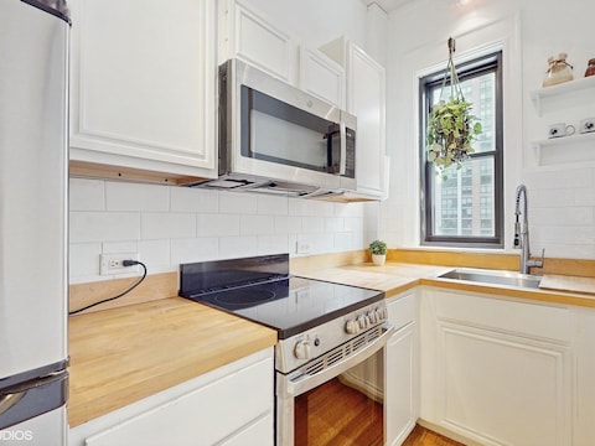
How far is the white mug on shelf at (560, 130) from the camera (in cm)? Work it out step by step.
Opposite edges: (548, 132), (574, 127)
Actual size: about 16.0 cm
Apparent size = sqrt((574 - 548)^2 + (132 - 127)^2) = 26 px
Focal length: about 310 px
Distance = focal length * actual size / apparent size = 310 * 16.0 / 26 = 190.8 cm
